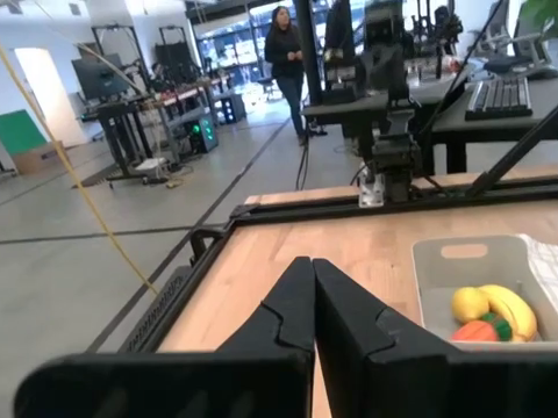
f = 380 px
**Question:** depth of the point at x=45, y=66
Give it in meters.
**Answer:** 5.75

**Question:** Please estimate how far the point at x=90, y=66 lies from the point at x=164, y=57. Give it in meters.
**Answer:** 1.16

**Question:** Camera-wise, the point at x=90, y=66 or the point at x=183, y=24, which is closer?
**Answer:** point at x=90, y=66

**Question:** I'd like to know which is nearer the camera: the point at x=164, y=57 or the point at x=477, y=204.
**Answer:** point at x=477, y=204

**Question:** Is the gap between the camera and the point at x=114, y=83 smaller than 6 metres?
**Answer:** yes

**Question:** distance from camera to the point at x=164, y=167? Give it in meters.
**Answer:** 5.20

